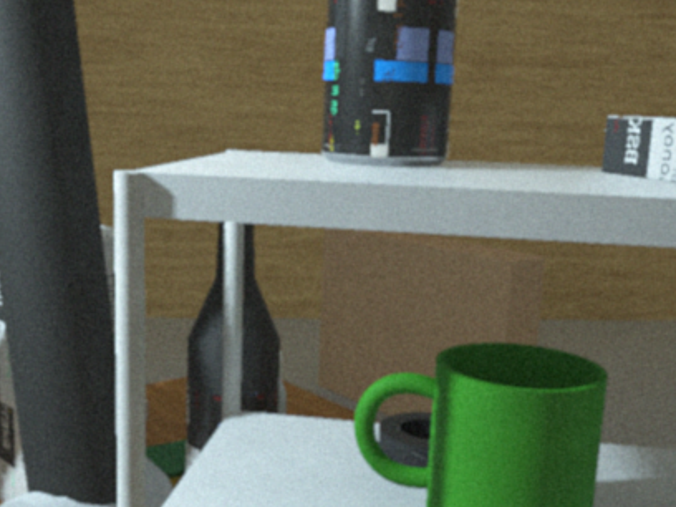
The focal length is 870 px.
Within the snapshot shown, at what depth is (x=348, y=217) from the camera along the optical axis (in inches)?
13.25

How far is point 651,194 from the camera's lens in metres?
0.333

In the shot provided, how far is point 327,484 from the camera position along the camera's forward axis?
446mm

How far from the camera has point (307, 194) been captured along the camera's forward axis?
33.7 centimetres

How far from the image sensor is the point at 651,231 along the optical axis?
12.75 inches

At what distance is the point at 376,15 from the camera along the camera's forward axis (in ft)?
1.368

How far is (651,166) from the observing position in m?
0.413

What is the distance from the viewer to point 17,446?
759mm

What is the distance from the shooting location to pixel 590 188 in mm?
352
